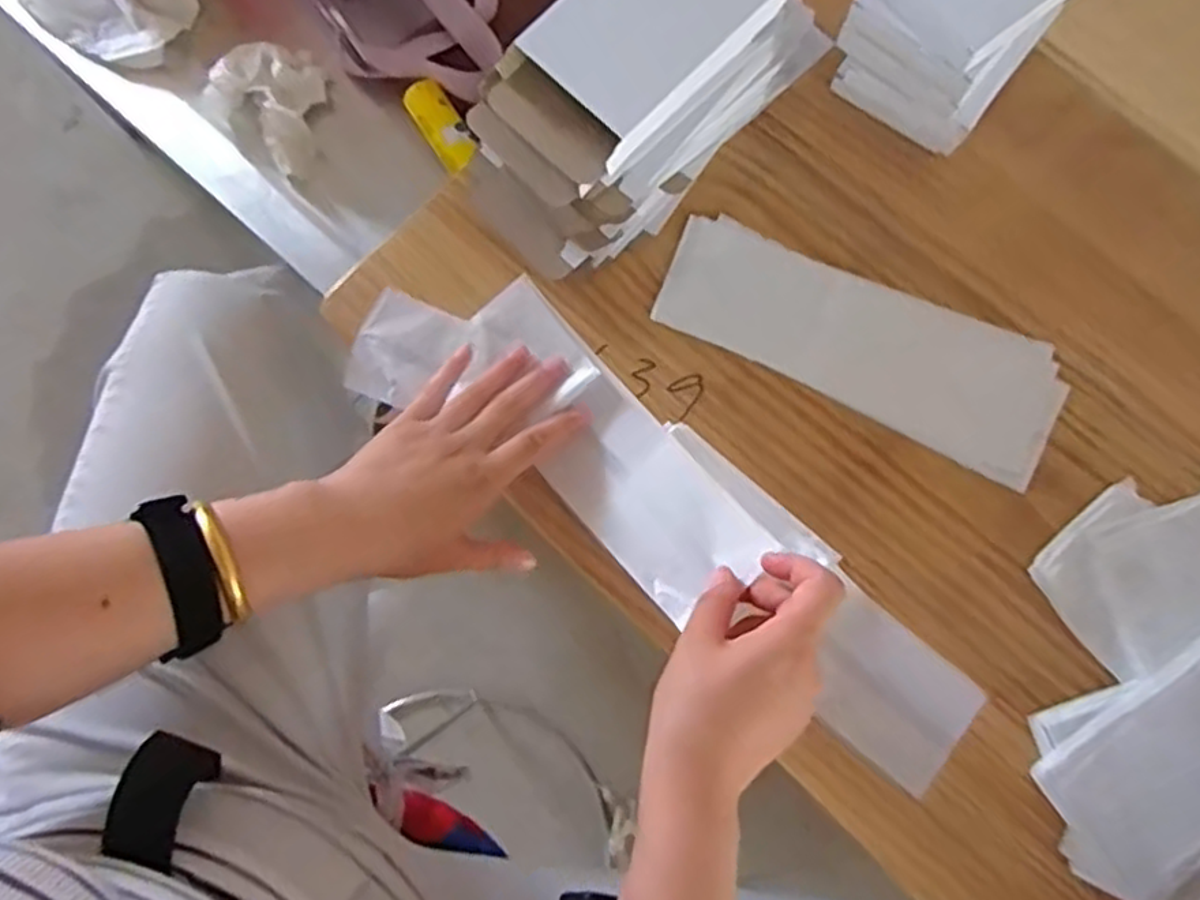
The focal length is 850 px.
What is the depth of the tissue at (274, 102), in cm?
64.0
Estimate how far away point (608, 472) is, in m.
0.52
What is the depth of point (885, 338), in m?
0.54
